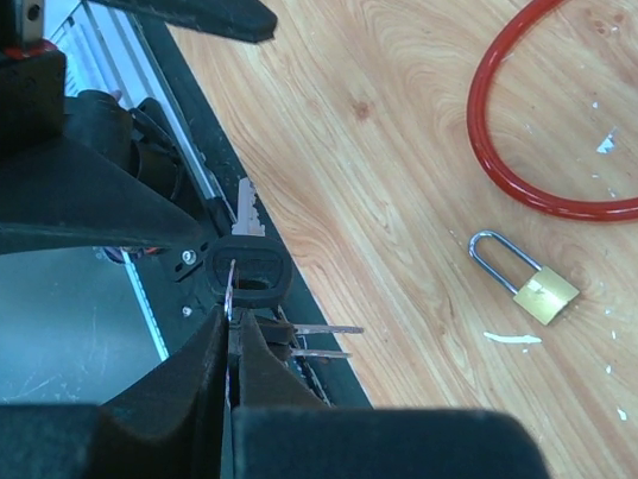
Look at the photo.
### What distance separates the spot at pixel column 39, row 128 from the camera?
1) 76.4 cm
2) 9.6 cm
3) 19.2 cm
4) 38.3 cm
3

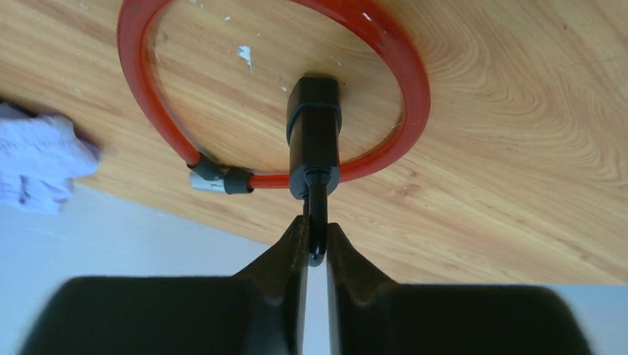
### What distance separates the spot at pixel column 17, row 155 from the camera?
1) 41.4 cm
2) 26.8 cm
2

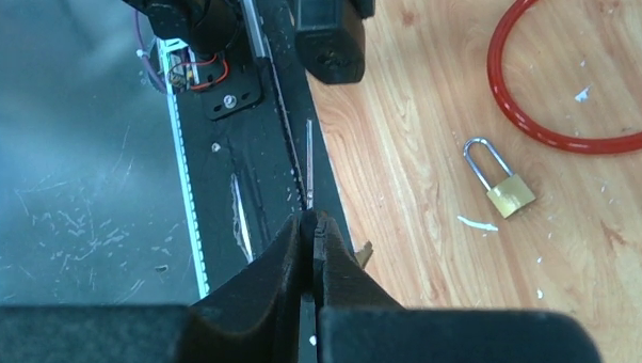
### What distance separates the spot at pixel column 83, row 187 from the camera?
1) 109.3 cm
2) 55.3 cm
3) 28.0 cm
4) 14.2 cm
2

